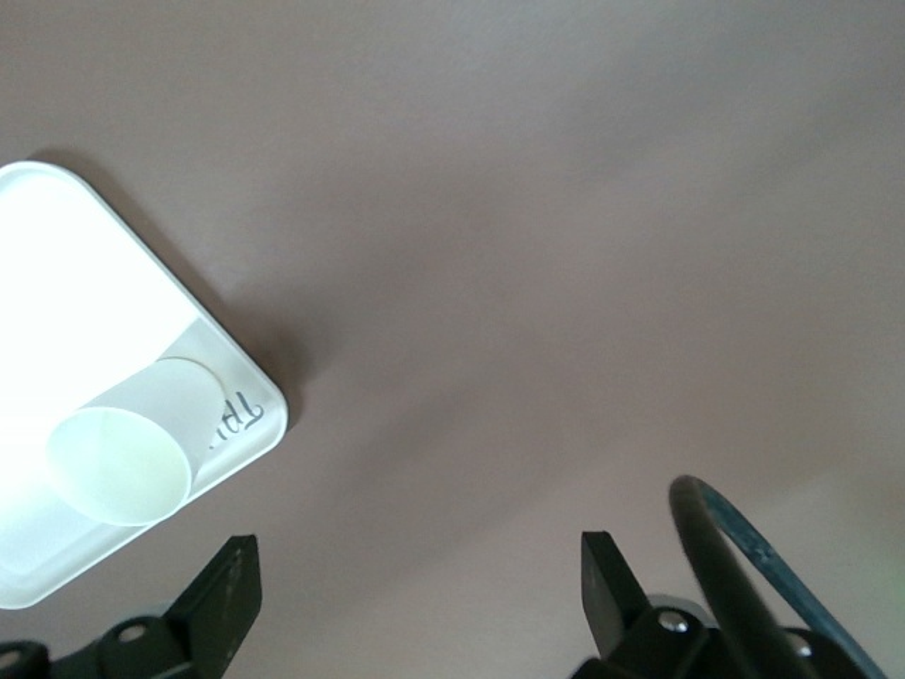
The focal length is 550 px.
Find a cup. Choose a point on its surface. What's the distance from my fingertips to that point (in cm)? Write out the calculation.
Where the fingertips would meet: pixel (419, 541), depth ≈ 16.4 cm
Cup: pixel (123, 459), depth ≈ 32.9 cm
Forward = object depth - fingertip depth = 32.9 - 16.4 = 16.5 cm
Right of the fingertips ≈ -19.1 cm
Down from the fingertips ≈ 1.1 cm
Straight-line distance = sqrt(forward^2 + right^2 + down^2) = sqrt(16.5^2 + (-19.1)^2 + 1.1^2) = 25.3 cm
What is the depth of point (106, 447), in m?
0.33
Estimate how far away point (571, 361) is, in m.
0.36
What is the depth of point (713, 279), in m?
0.34
